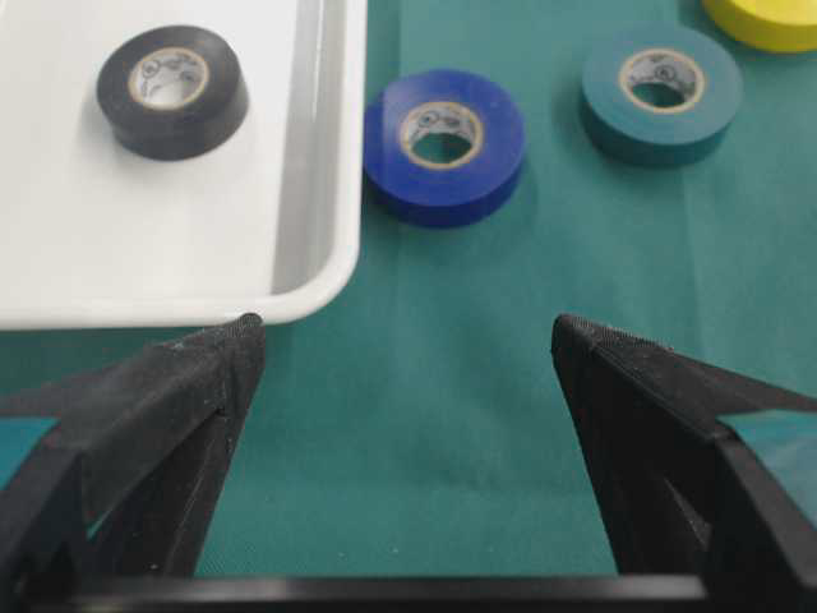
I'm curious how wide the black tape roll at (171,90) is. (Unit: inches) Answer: ~2.5 in.
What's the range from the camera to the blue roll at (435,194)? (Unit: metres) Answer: ~0.343 m.
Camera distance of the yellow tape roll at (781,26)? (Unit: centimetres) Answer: ~37.5 cm.
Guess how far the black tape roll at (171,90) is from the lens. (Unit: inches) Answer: ~15.5 in.
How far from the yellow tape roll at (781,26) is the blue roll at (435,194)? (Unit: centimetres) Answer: ~18.5 cm.
